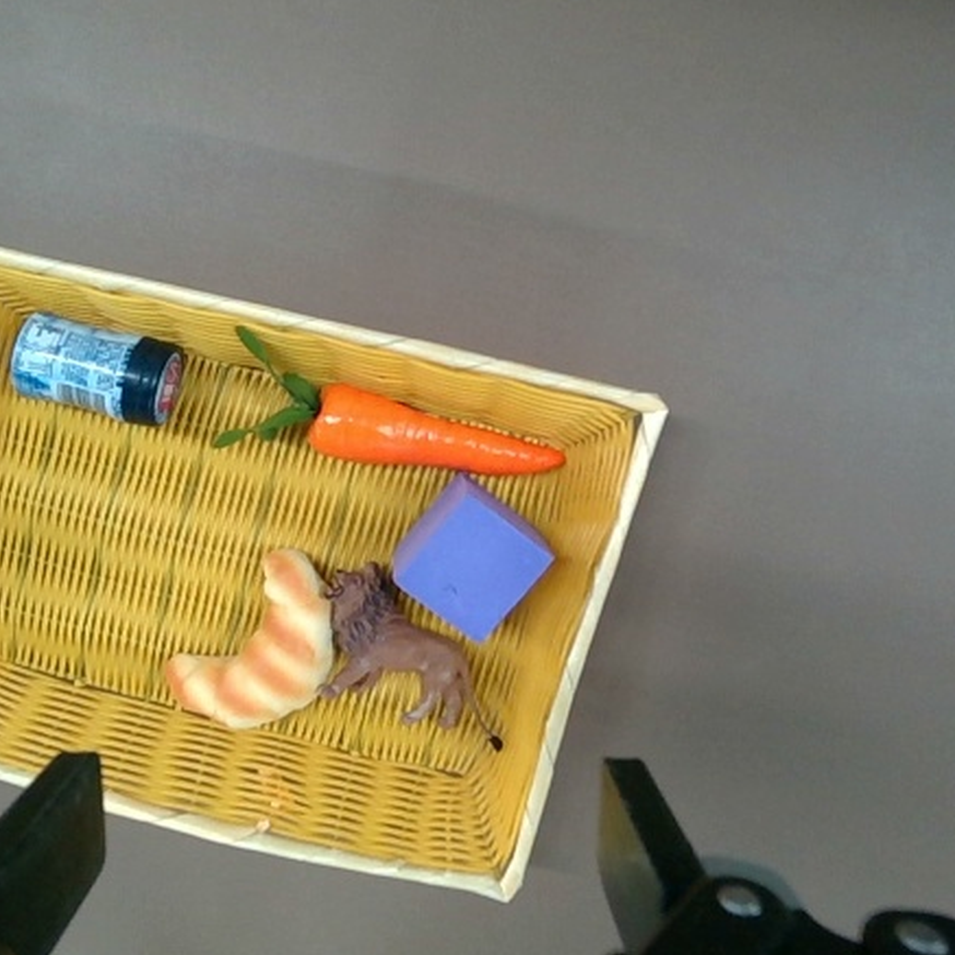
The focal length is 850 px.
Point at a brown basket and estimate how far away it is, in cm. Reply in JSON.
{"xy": [64, 547], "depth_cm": 51.0}
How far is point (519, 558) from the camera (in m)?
0.44
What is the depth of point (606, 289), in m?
0.48
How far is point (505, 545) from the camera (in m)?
0.44
